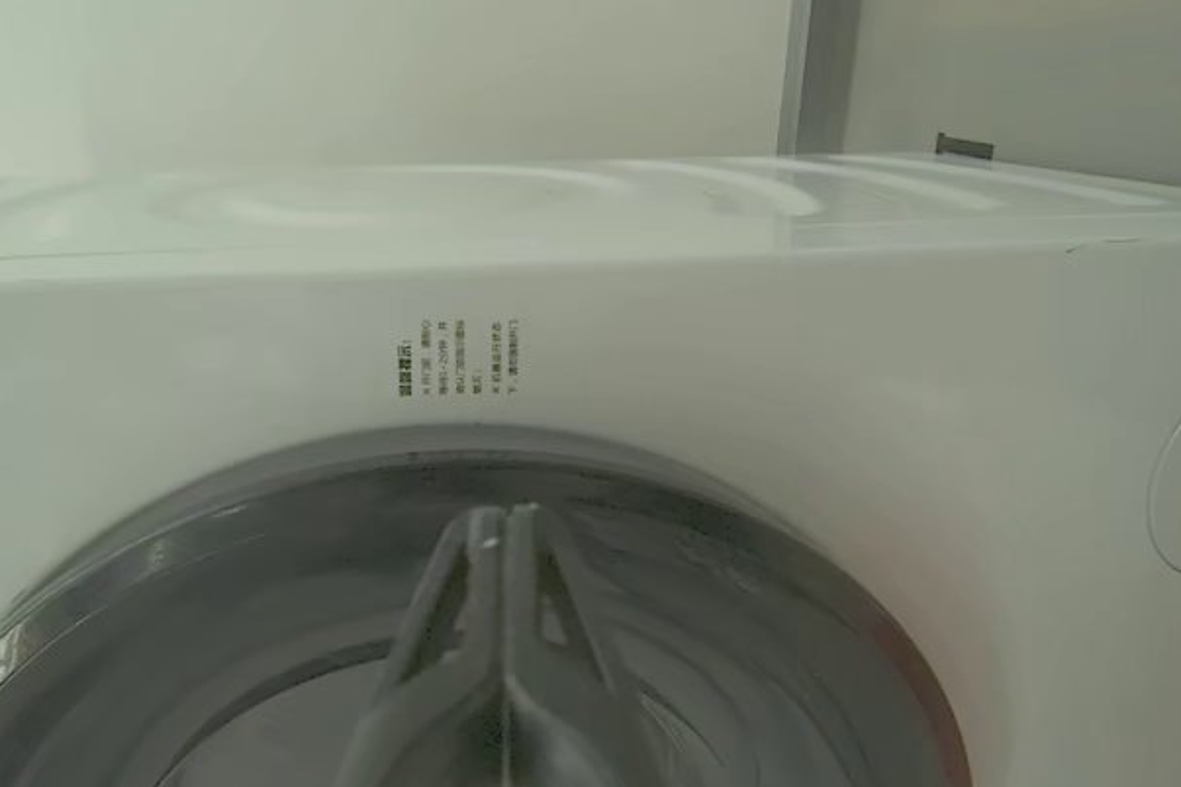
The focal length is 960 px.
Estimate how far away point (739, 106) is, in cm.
96.6
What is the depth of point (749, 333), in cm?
38.8
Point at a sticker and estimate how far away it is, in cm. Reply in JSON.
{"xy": [455, 363], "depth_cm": 37.3}
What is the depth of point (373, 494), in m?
0.363
